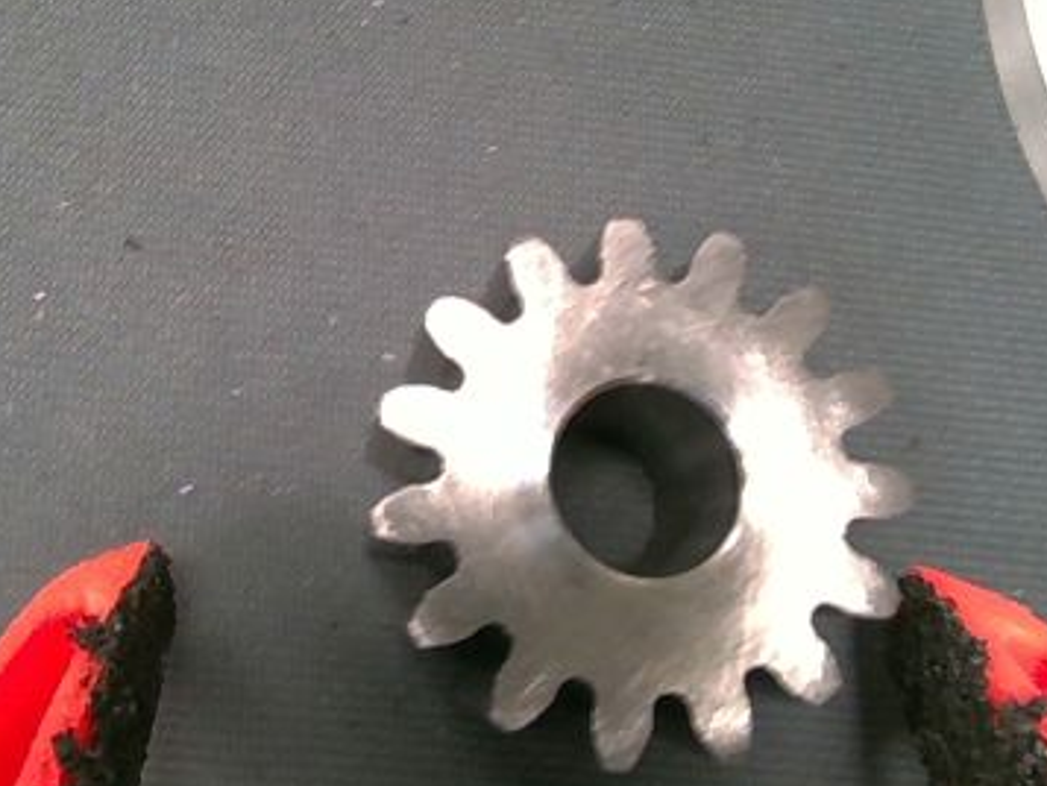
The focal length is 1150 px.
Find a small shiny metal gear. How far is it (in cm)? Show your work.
Position in the image: (646, 637)
Edge pixels: (590, 283), (687, 710)
Apparent size = sqrt((687 - 590)^2 + (710 - 283)^2) = 438 px
Real size ≈ 3.4 cm
Depth = focal length * real size / apparent size = 1150 * 3.4 / 438 = 8.9 cm
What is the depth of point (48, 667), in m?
0.083
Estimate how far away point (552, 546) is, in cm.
8.7
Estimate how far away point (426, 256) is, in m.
0.113
